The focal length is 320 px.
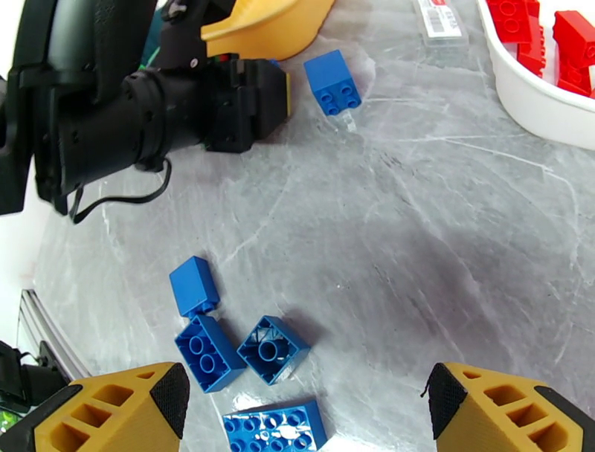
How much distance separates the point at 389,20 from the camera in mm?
251

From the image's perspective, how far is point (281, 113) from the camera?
0.752 feet

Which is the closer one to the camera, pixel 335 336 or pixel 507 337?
pixel 507 337

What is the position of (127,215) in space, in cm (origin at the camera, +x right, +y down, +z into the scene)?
(-19.9, -1.4, 31.1)

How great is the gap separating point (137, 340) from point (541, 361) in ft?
1.063

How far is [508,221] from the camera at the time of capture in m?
0.164

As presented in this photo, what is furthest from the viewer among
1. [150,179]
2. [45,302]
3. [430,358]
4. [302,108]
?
[45,302]

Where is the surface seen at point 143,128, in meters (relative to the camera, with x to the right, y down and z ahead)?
(-0.085, -0.052, 0.143)

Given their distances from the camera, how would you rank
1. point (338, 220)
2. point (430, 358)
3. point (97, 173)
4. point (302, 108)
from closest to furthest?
point (97, 173) < point (430, 358) < point (338, 220) < point (302, 108)

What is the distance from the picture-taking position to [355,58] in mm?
250

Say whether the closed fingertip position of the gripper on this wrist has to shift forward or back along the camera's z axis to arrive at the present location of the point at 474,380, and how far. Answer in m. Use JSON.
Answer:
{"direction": "back", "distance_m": 0.017}

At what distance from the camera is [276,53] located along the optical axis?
26.8cm

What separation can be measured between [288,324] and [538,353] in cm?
16.5

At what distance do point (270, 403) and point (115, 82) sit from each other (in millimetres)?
210

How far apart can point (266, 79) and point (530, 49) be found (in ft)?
0.667

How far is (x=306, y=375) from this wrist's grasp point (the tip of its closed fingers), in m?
0.106

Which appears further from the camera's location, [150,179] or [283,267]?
[150,179]

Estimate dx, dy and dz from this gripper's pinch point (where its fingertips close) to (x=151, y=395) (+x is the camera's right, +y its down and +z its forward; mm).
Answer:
(-42, -5, -24)

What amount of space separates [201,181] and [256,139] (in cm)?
8.4

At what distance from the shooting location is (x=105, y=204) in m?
0.340

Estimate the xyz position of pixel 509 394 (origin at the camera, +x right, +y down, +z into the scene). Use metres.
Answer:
(0.060, 0.048, 0.065)

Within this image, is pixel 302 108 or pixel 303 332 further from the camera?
pixel 302 108

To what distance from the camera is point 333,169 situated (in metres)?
0.224

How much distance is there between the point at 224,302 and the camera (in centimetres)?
22.5

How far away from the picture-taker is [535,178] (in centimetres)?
16.2

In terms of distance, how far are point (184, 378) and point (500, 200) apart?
7.66 inches

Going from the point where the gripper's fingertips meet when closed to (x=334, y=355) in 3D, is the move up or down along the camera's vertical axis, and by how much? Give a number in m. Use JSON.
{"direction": "down", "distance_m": 0.030}
